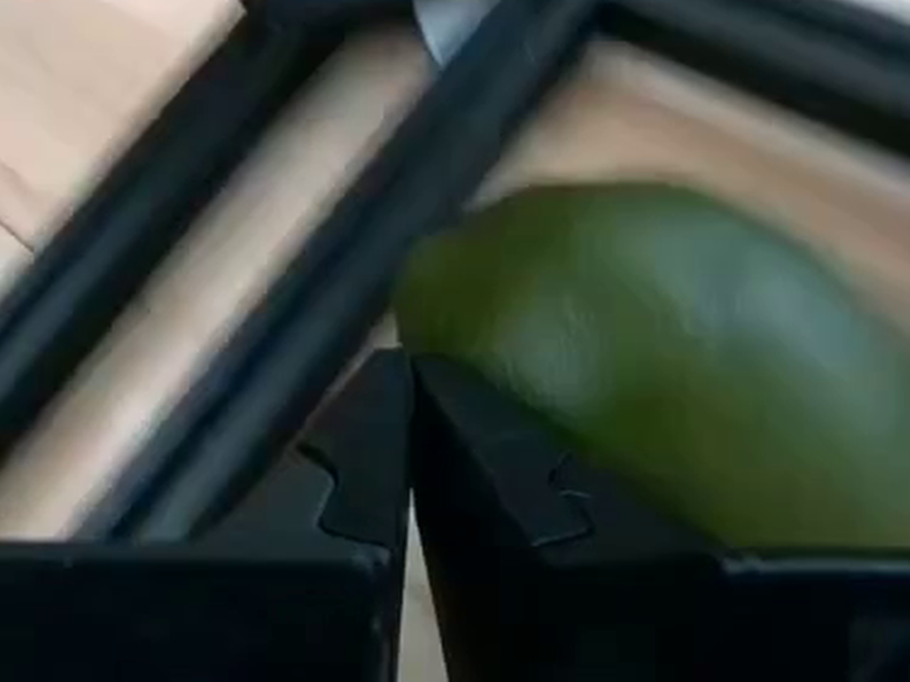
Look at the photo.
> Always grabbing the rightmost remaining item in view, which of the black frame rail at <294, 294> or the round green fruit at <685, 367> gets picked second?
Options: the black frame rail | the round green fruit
the black frame rail
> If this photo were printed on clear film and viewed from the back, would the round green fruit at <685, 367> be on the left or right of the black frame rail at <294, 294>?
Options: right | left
left
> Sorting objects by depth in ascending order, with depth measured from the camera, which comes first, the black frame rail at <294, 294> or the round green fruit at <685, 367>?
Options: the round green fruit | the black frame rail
the round green fruit
